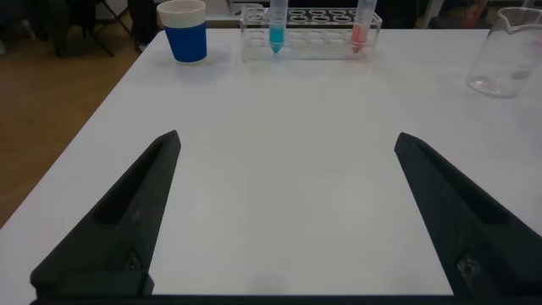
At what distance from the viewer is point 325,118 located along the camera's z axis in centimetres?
37.1

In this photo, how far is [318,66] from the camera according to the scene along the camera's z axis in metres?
0.481

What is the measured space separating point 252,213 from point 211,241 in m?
0.045

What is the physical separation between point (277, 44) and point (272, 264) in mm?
379

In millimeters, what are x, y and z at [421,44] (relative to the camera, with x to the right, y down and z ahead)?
(318, -219, 555)

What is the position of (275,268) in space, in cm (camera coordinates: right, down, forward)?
(0.8, 9.5, 22.2)

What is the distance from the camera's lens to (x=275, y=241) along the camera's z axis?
0.239 meters

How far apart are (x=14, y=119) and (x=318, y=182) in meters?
1.976

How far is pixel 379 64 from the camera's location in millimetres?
487

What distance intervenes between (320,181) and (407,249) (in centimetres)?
10.0

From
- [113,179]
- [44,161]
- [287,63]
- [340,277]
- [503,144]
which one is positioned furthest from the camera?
[44,161]

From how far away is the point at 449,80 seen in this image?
1.475 ft

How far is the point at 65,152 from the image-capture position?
0.321 m

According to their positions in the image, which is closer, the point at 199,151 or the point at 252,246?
the point at 252,246

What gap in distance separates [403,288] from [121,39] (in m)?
2.799

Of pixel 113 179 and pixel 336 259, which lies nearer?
pixel 336 259

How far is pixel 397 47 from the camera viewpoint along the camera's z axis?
1.785 ft

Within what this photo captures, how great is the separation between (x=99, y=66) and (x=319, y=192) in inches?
89.68

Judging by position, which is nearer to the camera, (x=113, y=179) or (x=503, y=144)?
(x=113, y=179)

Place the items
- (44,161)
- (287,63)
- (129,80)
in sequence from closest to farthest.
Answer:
(129,80) < (287,63) < (44,161)

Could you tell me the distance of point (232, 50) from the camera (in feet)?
1.729

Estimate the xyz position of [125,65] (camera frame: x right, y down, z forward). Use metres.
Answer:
(-1.046, -0.639, 2.024)

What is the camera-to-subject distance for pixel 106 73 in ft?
6.388
